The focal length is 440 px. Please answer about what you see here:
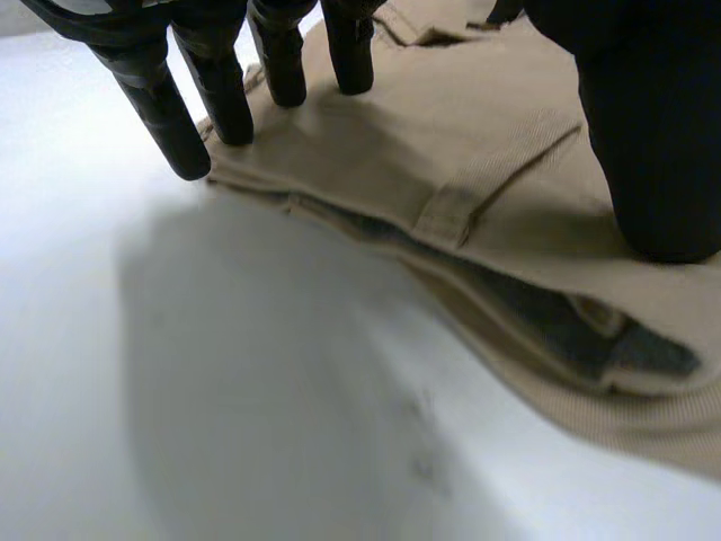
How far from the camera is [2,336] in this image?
0.276 metres

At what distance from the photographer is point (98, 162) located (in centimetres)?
37.1

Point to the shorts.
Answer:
(473,169)

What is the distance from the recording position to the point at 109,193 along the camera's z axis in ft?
1.141

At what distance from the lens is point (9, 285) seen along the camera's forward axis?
0.986ft

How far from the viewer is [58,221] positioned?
33.4cm

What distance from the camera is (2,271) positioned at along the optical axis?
1.011ft

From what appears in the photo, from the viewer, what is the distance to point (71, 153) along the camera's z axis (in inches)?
15.01

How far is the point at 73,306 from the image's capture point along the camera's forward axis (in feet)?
0.941
